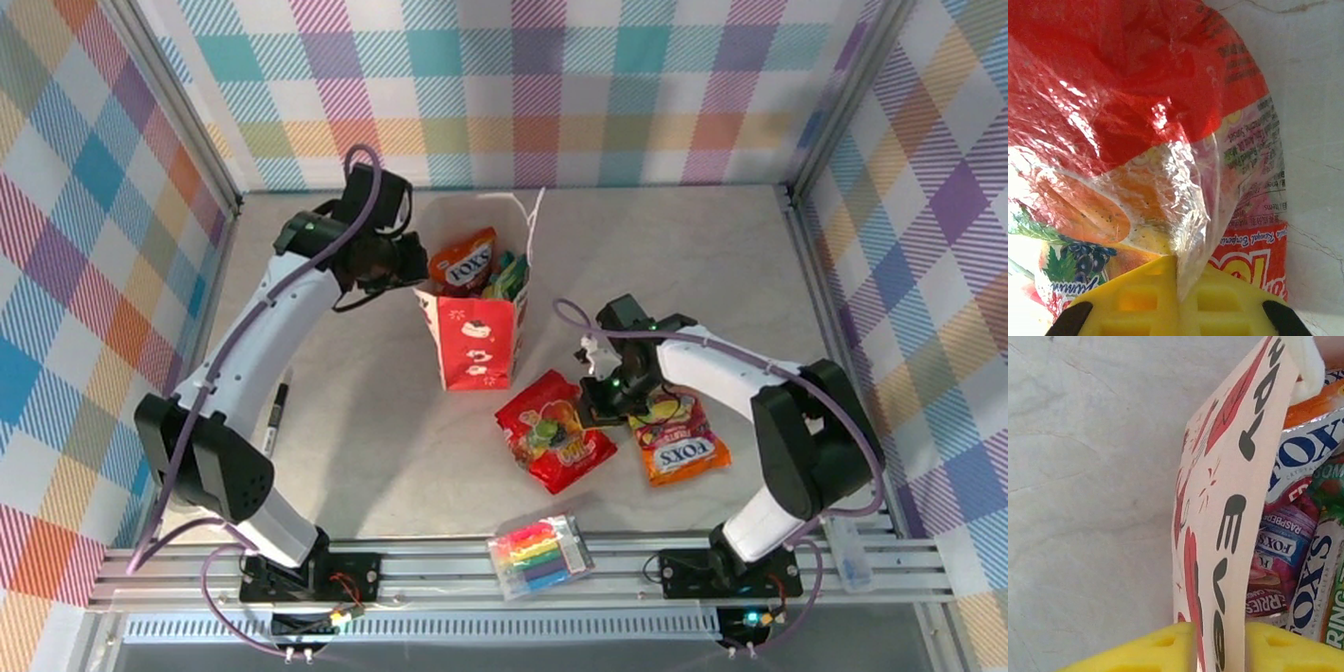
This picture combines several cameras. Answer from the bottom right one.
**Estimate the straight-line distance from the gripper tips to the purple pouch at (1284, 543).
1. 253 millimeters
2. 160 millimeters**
2. 160 millimeters

